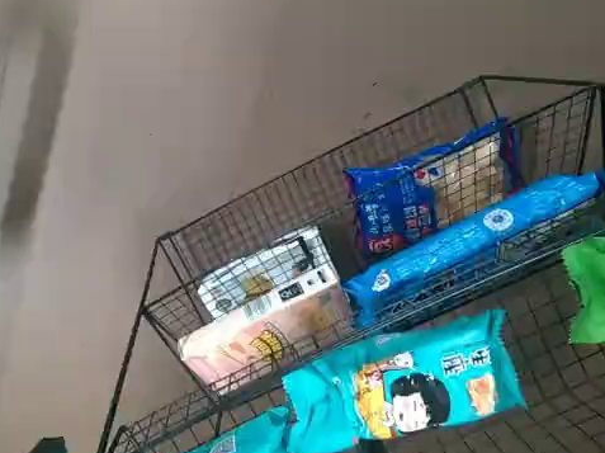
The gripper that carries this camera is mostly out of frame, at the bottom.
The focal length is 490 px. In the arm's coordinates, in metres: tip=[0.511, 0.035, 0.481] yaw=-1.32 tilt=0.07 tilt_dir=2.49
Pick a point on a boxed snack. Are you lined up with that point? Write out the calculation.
Boxed snack: at (261, 307)
Where the gripper would land: (256, 260)
Gap right in the image ≈ 0.009 m
Gap up in the image ≈ -0.021 m
Image right, in the arm's axes = (cos(yaw), sin(yaw)) = (cos(-1.32), sin(-1.32)) = (0.248, -0.969)
Image up, in the arm's axes = (-sin(yaw), cos(yaw)) = (0.969, 0.248)
Move = gap right × image right + gap up × image up = 0.009 × (0.248, -0.969) + (-0.021) × (0.969, 0.248) = (-0.018, -0.014) m
New position = tip + move = (0.511, 0.035) + (-0.018, -0.014) = (0.493, 0.021) m
Distance to move = √((-0.018)² + (-0.014)²) = 0.023 m
Lined up (within 0.02 m)? 0.023 ≥ 0.02, so no
